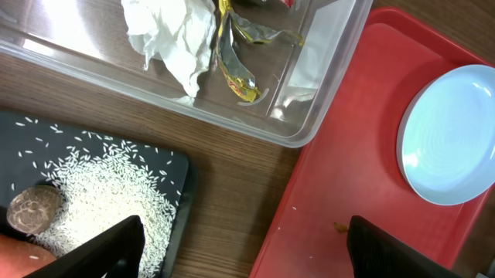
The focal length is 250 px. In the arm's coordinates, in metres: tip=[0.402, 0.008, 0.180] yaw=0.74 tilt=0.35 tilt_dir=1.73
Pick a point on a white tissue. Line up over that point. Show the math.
White tissue: pixel (171, 24)
Where the gripper would land: (213, 141)
Error right in the image ~ -0.038 m
Error up in the image ~ 0.113 m
Image right, in the arm's axes = (cos(yaw), sin(yaw)) = (cos(0.74), sin(0.74)) = (0.738, 0.674)
Image up, in the arm's axes = (-sin(yaw), cos(yaw)) = (-0.674, 0.738)
Move = error right * image right + error up * image up = -0.038 * (0.738, 0.674) + 0.113 * (-0.674, 0.738) = (-0.104, 0.058) m
New position = tip + move = (0.402, 0.008) + (-0.104, 0.058) = (0.298, 0.066) m
Distance to move = sqrt((-0.104)**2 + 0.058**2) = 0.119 m
Lined up already (within 0.02 m)? 0.119 >= 0.02, so no
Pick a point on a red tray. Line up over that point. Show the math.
Red tray: pixel (348, 182)
Where the gripper would land: (213, 141)
Error right in the image ~ 0.172 m
Error up in the image ~ -0.057 m
Image right, in the arm's axes = (cos(yaw), sin(yaw)) = (cos(0.74), sin(0.74)) = (0.738, 0.674)
Image up, in the arm's axes = (-sin(yaw), cos(yaw)) = (-0.674, 0.738)
Move = error right * image right + error up * image up = 0.172 * (0.738, 0.674) + (-0.057) * (-0.674, 0.738) = (0.165, 0.074) m
New position = tip + move = (0.402, 0.008) + (0.165, 0.074) = (0.567, 0.082) m
Distance to move = sqrt(0.165**2 + 0.074**2) = 0.181 m
Lined up already (within 0.02 m)? 0.181 >= 0.02, so no
